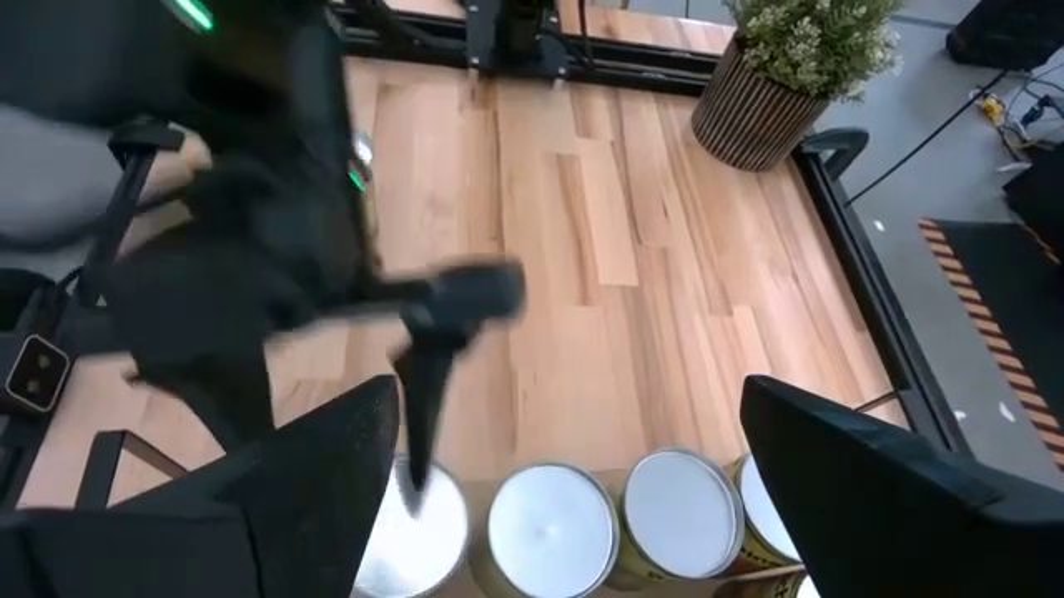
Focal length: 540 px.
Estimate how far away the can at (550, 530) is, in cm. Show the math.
True size ≈ 7.0 cm
Endpoints: (482, 530), (617, 530)
Apparent size = 617 − 482 = 135 px
Distance from the camera = focal length × true size ÷ apparent size = 540 × 7.0 ÷ 135 = 28.0 cm
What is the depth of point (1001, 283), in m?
1.922
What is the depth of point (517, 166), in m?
0.592
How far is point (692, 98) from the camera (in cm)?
72.0
